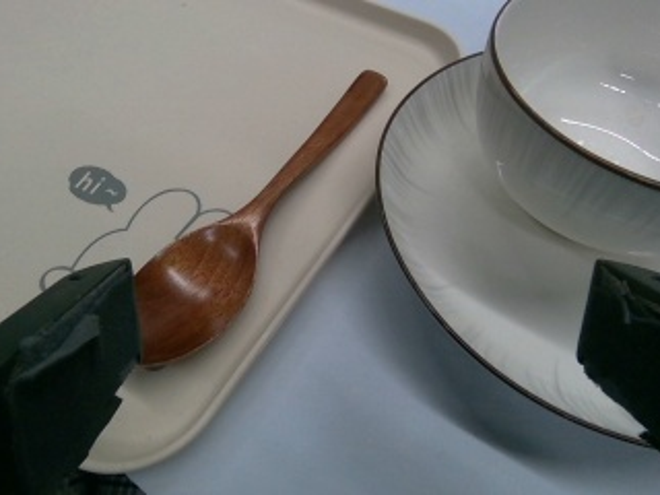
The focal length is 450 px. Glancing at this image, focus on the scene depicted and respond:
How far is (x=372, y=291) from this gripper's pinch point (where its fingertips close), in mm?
73

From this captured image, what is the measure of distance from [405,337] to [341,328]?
0.082 ft

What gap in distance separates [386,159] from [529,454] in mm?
119

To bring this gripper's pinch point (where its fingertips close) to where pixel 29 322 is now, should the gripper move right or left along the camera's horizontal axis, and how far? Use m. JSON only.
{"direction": "left", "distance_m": 0.049}

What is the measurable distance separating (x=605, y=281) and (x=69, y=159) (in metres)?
0.23

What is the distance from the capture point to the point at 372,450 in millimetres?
153

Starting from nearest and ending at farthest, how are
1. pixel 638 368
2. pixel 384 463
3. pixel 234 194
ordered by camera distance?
pixel 638 368 → pixel 384 463 → pixel 234 194

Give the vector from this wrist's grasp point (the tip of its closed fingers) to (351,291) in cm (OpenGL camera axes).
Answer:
(0.3, -1.2, -7.1)

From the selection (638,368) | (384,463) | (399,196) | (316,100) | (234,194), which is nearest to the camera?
(638,368)

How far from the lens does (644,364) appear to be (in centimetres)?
7.5

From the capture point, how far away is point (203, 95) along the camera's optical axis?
0.24 meters

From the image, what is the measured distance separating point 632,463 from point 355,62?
221mm

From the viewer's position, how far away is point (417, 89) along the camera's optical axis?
199 mm

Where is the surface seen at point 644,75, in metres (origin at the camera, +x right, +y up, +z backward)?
(0.131, 0.072, -0.188)

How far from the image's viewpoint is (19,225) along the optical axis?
0.20 meters

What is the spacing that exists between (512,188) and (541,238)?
3.9 centimetres

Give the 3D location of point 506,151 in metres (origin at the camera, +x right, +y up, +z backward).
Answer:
(0.059, 0.032, -0.151)

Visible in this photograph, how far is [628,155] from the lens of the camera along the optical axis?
187 millimetres

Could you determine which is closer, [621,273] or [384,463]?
[621,273]

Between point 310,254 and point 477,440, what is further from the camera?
point 310,254

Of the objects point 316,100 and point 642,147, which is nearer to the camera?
point 642,147

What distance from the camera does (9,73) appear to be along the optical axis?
9.69 inches

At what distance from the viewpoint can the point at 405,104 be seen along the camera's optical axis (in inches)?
7.68

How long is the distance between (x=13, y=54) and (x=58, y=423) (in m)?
0.28

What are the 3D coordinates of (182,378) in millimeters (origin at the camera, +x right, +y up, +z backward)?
(-54, -48, -162)

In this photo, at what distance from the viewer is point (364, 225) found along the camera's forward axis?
0.651ft

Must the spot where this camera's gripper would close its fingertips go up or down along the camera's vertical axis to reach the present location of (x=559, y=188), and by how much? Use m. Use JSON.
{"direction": "up", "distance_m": 0.024}
